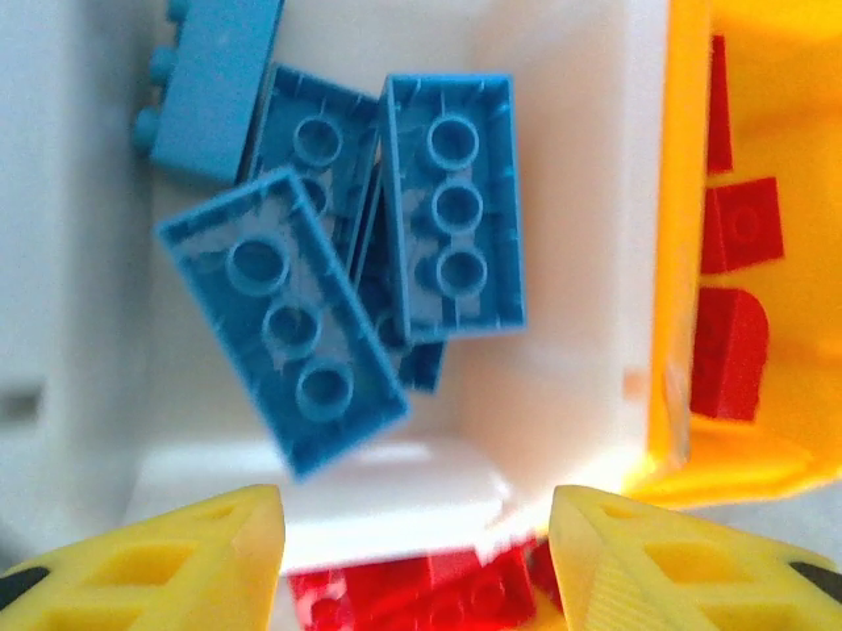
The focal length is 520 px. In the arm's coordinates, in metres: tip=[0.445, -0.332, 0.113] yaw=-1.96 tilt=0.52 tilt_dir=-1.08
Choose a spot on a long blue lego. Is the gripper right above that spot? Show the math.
Long blue lego: at (208, 78)
Spot straight below the gripper: (371, 458)
Offset right in the image ≈ -0.034 m
Offset up in the image ≈ 0.090 m
Image right, in the arm's axes = (cos(yaw), sin(yaw)) = (cos(-1.96), sin(-1.96)) = (-0.379, -0.925)
Image up, in the arm's axes = (-sin(yaw), cos(yaw)) = (0.925, -0.379)
Move = offset right × image right + offset up × image up = -0.034 × (-0.379, -0.925) + 0.090 × (0.925, -0.379) = (0.096, -0.003) m
Target = tip + move = (0.445, -0.332) + (0.096, -0.003) = (0.541, -0.335) m
Distance to move = √(0.096² + (-0.003)²) = 0.096 m
Lined up (within 0.02 m)? 0.096 ≥ 0.02, so no
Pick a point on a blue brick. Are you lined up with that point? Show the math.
Blue brick: at (258, 263)
Spot straight below the gripper: (371, 458)
Offset right in the image ≈ -0.024 m
Offset up in the image ≈ 0.046 m
Image right, in the arm's axes = (cos(yaw), sin(yaw)) = (cos(-1.96), sin(-1.96)) = (-0.379, -0.925)
Image up, in the arm's axes = (-sin(yaw), cos(yaw)) = (0.925, -0.379)
Move = offset right × image right + offset up × image up = -0.024 × (-0.379, -0.925) + 0.046 × (0.925, -0.379) = (0.052, 0.005) m
Target = tip + move = (0.445, -0.332) + (0.052, 0.005) = (0.497, -0.327) m
Distance to move = √(0.052² + 0.005²) = 0.052 m
Lined up (within 0.02 m)? 0.052 ≥ 0.02, so no
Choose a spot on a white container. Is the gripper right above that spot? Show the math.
White container: at (145, 427)
Spot straight below the gripper: (371, 458)
Offset right in the image ≈ -0.056 m
Offset up in the image ≈ 0.001 m
Image right, in the arm's axes = (cos(yaw), sin(yaw)) = (cos(-1.96), sin(-1.96)) = (-0.379, -0.925)
Image up, in the arm's axes = (-sin(yaw), cos(yaw)) = (0.925, -0.379)
Move = offset right × image right + offset up × image up = -0.056 × (-0.379, -0.925) + 0.001 × (0.925, -0.379) = (0.022, 0.051) m
Target = tip + move = (0.445, -0.332) + (0.022, 0.051) = (0.467, -0.281) m
Distance to move = √(0.022² + 0.051²) = 0.056 m
Lined up (within 0.02 m)? 0.056 ≥ 0.02, so no
